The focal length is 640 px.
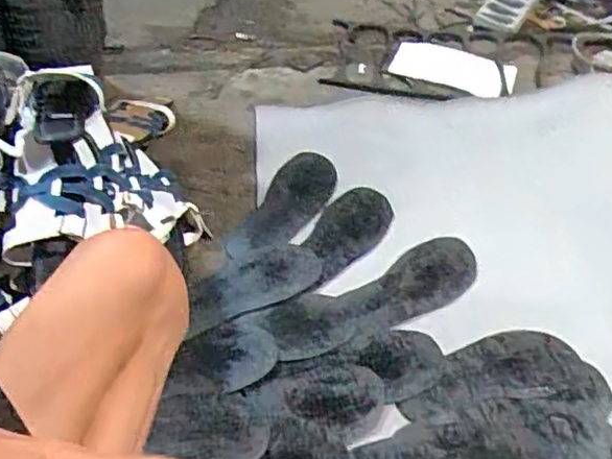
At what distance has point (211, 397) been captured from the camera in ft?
2.635

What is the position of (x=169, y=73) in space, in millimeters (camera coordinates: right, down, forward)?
(-257, -294, 1191)

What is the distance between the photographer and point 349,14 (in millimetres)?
1410

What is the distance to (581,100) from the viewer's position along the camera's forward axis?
3.755 ft

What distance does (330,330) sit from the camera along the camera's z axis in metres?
0.886

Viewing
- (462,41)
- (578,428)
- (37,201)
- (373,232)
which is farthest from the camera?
(462,41)

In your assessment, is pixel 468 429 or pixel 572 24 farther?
pixel 572 24

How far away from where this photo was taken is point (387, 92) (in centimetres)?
122.9

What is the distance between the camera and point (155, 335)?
59.7 cm

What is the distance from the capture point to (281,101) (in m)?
1.209

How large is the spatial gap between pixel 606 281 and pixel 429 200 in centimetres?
29.4

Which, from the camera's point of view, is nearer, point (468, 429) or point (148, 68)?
point (468, 429)

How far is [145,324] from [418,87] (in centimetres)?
83.6

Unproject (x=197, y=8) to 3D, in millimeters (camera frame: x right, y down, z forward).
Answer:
(-245, -500, 1429)

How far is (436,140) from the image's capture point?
45.61 inches

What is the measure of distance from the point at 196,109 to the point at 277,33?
0.993ft

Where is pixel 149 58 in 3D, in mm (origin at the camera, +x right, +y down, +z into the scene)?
(-295, -322, 1191)

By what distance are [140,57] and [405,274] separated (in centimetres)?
64.6

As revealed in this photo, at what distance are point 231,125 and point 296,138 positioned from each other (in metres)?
0.119

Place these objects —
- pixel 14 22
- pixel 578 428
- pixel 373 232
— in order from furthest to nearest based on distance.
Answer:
pixel 14 22
pixel 373 232
pixel 578 428

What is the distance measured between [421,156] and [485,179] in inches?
4.55

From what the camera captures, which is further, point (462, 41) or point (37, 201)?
point (462, 41)

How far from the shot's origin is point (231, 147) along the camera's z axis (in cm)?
110.4
